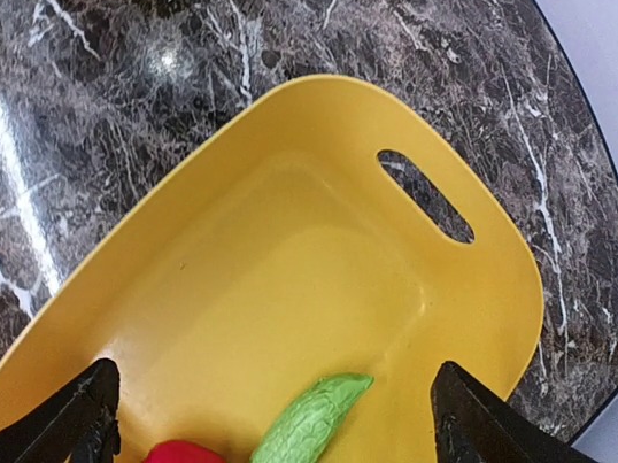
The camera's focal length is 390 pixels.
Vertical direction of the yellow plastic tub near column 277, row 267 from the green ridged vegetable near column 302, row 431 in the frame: up
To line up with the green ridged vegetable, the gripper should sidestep right.
